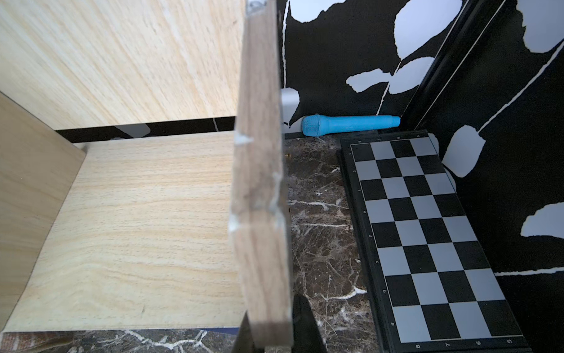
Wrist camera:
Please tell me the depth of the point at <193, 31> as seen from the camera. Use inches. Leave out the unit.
4.6
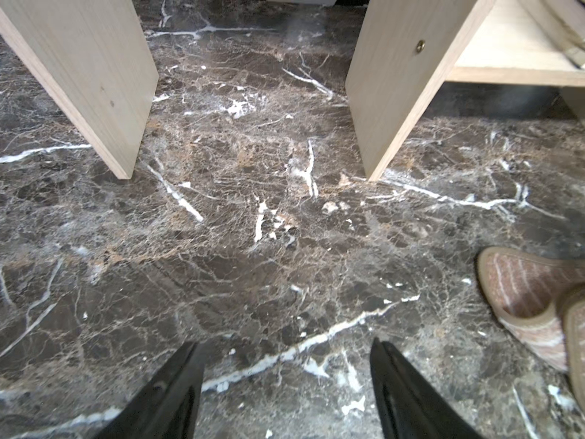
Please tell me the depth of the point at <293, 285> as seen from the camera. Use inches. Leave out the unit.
8.4
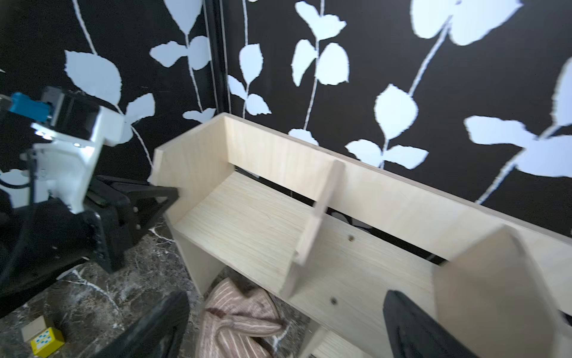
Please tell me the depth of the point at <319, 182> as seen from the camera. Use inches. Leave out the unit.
11.2
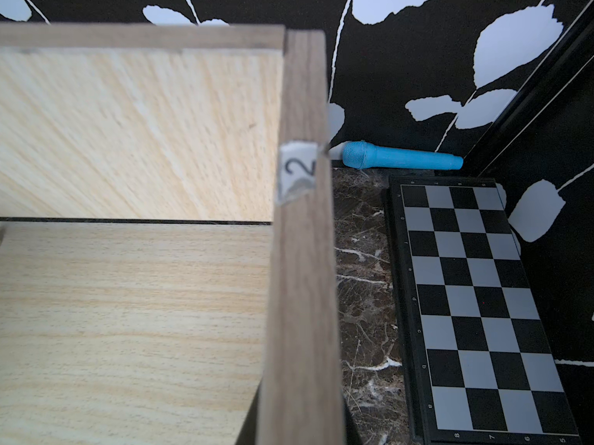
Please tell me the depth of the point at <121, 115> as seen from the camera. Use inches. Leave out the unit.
3.5
